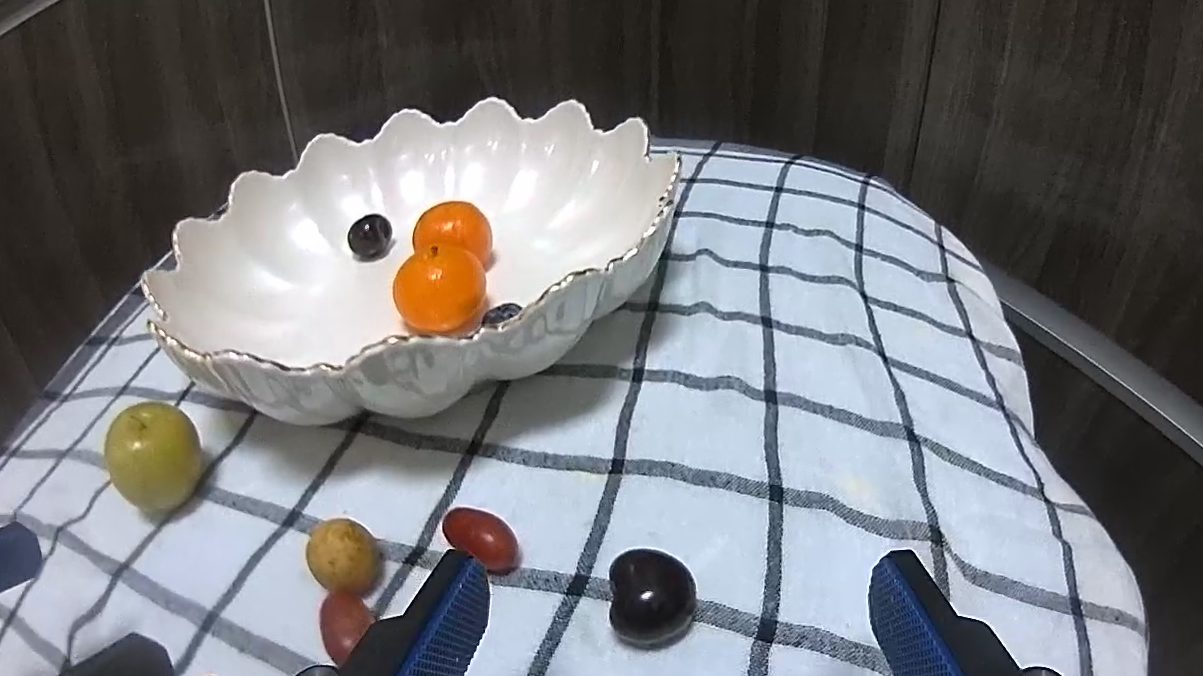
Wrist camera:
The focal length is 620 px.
Check whether the dark plum at (653,595) measures more than 0.012 meters from side to side. Yes or no?
Answer: yes
Depth of the green apple at (152,454) from the viewer in m? Number only.
Answer: 0.179
From the camera, how far is the white scalloped bowl at (569,308) in m? Number only.
Answer: 0.211
